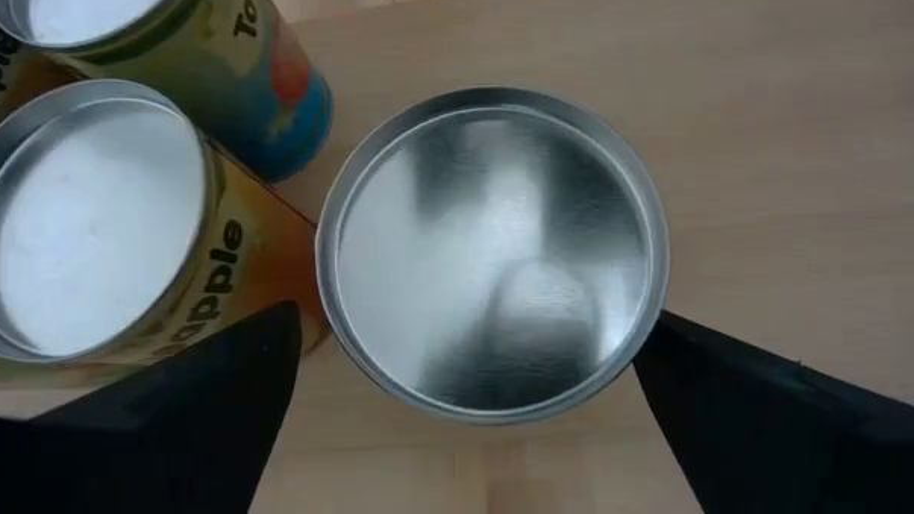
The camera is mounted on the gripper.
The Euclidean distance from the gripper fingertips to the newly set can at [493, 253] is 21 mm.
